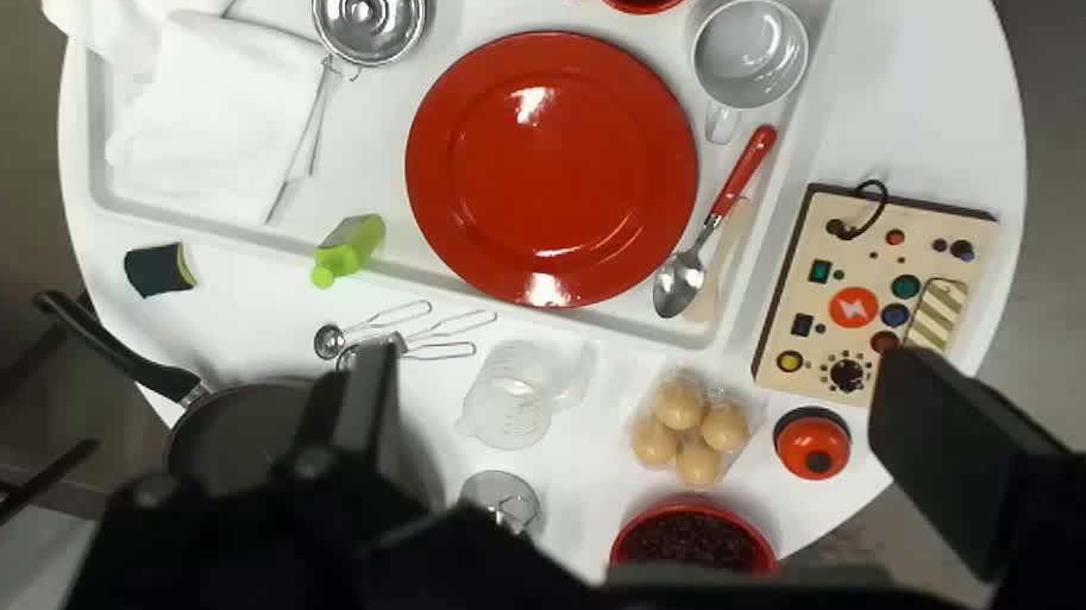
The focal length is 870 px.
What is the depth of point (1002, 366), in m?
1.531
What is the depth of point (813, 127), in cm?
71.8
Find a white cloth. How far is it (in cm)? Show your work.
Position in the image: (205, 144)
Endpoints: (134, 100), (305, 137)
Size in the image = sqrt((305 - 134)^2 + (137 - 100)^2) = 175 px
Actual size ≈ 16.0 cm
Distance from the camera = focal length * actual size / size in the image = 870 * 16.0 / 175 = 79.5 cm
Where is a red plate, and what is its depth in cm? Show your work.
Position in the image: (553, 168)
Endpoints: (406, 170), (696, 170)
Size in the image = 696 - 406 = 290 px
Actual size ≈ 25.6 cm
Distance from the camera = focal length * actual size / size in the image = 870 * 25.6 / 290 = 76.8 cm
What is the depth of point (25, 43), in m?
1.617
